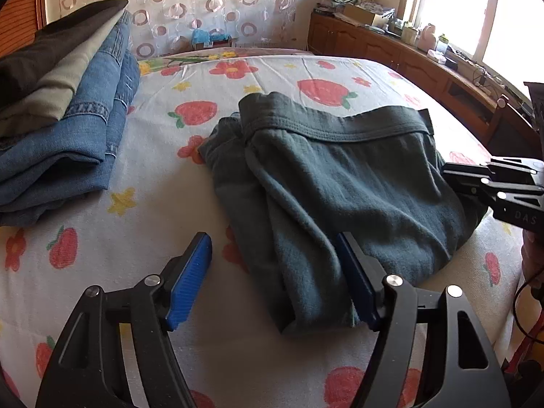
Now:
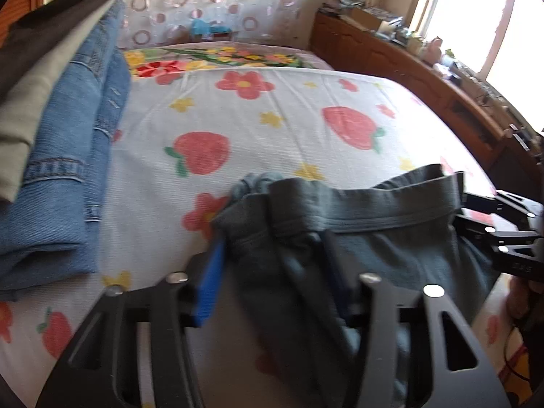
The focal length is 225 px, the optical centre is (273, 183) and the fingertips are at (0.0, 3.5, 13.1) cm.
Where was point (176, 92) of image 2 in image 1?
[177, 79]
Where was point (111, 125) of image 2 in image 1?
[126, 98]
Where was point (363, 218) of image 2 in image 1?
[321, 130]
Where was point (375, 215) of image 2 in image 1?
[332, 131]
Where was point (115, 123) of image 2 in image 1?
[130, 99]
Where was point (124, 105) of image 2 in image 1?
[136, 90]
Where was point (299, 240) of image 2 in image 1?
[256, 138]
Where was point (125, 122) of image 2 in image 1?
[137, 101]
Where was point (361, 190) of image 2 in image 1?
[319, 111]
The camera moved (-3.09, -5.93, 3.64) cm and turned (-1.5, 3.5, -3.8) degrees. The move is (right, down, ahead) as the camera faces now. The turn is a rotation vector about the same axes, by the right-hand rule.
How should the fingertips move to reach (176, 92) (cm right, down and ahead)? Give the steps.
Same point in image 1: (177, 79)
Lens distortion: too large to triangulate
Estimated depth ~ 22.1 cm
Right of the camera ~ -10.8 cm
Down from the camera ~ -10.2 cm
From the fingertips = (right, down, depth) - fingertips = (-10.8, -10.2, 22.1) - (0.0, 3.5, 13.1) = (-10.8, -13.7, 9.0) cm
Between the fingers? no
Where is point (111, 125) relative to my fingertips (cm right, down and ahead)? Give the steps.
Same point in image 1: (126, 98)
Lens distortion: too large to triangulate
Estimated depth ~ 14.6 cm
Right of the camera ~ -13.4 cm
Down from the camera ~ -4.8 cm
From the fingertips = (right, down, depth) - fingertips = (-13.4, -4.8, 14.6) - (0.0, 3.5, 13.1) = (-13.4, -8.3, 1.5) cm
Between the fingers? no
